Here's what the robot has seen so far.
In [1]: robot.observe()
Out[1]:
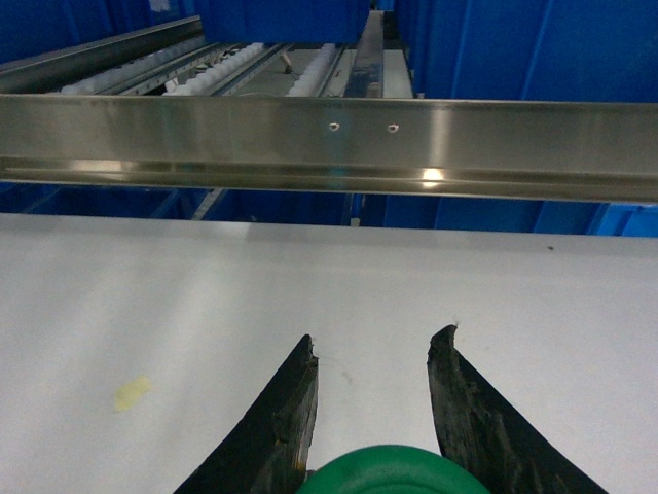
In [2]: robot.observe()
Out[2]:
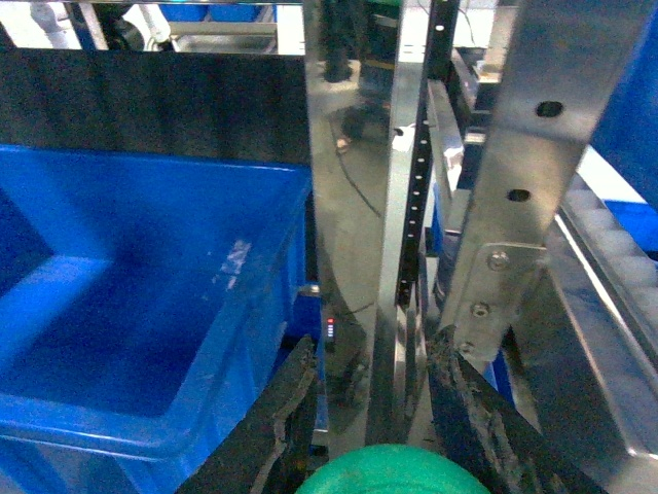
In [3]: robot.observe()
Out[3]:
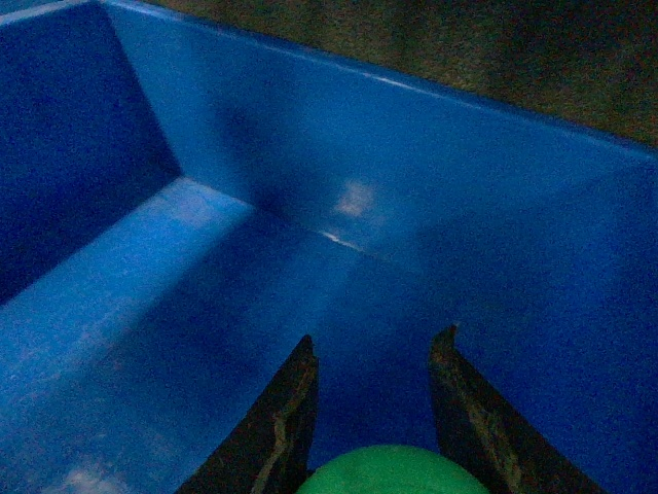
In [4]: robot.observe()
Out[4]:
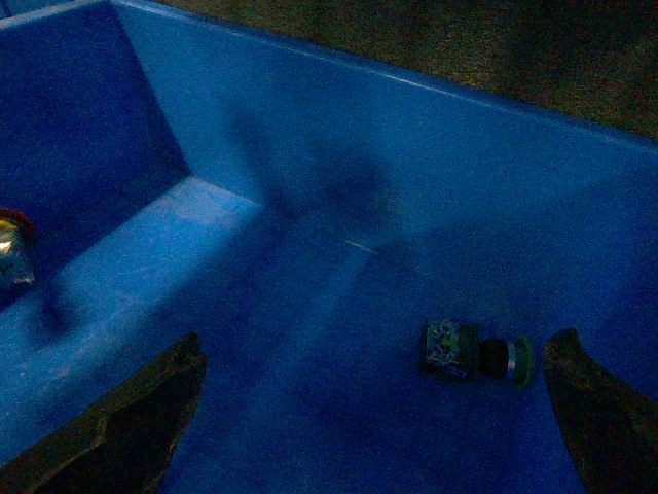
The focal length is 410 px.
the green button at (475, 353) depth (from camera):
0.289 meters.
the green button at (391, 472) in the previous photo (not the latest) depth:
0.066 meters.
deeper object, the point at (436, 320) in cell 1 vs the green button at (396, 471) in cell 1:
The point at (436, 320) in cell 1.
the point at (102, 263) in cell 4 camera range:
0.367 meters.
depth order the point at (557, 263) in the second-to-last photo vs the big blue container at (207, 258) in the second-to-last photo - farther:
The big blue container at (207, 258) in the second-to-last photo.
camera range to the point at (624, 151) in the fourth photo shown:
0.233 meters.
